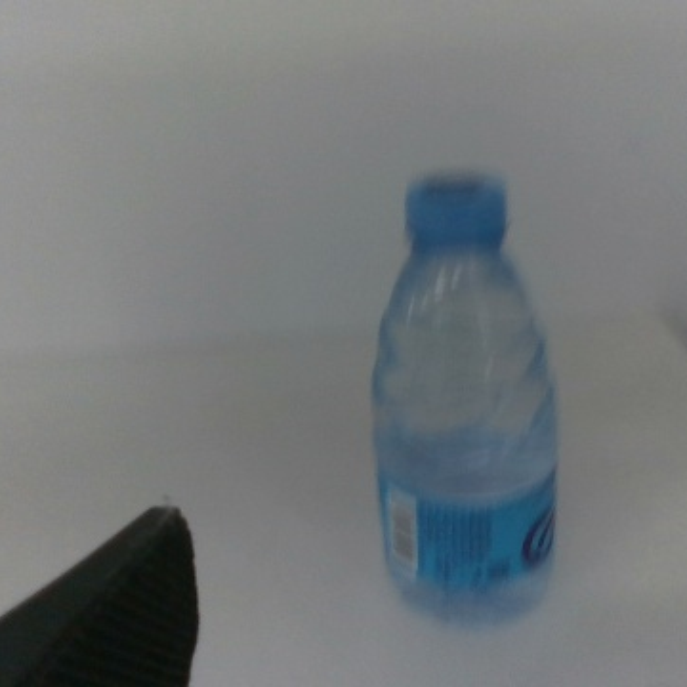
Prompt: What is the remaining forward travel for the fingers to reach the bottle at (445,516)?
(1) 25cm
(2) 16cm
Response: 2

Prompt: Can you confirm the jaws are lined up with the bottle to within 4cm?
(1) No
(2) Yes
Response: 1

